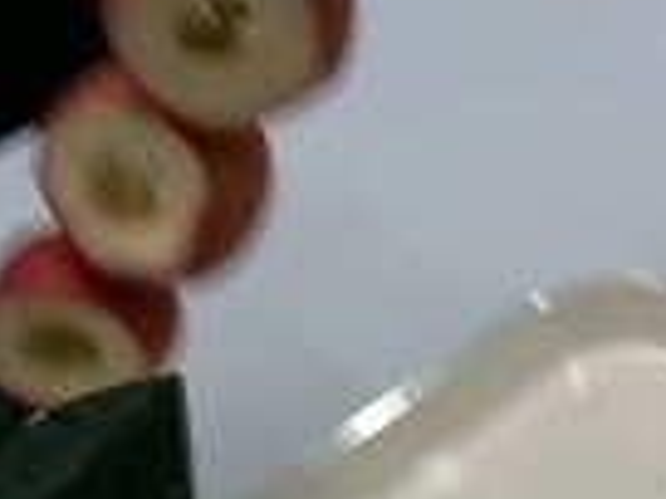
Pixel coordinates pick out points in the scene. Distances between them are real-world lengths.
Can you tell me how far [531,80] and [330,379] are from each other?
16.2cm

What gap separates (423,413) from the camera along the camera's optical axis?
0.856ft

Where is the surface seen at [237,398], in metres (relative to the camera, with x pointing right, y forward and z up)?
(-0.026, 0.316, -0.043)

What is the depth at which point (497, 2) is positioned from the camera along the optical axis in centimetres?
47.9

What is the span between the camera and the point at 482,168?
36.8 centimetres

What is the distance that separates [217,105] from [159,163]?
12 millimetres

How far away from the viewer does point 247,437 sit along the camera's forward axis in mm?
300

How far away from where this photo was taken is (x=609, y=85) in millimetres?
381

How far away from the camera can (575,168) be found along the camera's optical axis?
0.347 m

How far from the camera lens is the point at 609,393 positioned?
0.255 m

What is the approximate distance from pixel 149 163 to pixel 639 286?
0.482 feet

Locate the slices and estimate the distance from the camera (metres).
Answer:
[164,178], 0.155 metres

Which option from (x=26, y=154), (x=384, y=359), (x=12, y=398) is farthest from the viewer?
(x=26, y=154)

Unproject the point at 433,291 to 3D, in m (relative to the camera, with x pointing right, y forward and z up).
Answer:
(0.031, 0.322, -0.012)

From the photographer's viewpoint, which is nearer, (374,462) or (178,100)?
(178,100)

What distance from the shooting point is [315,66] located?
146mm

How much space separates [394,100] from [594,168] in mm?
116

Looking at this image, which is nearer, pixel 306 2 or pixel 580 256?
pixel 306 2
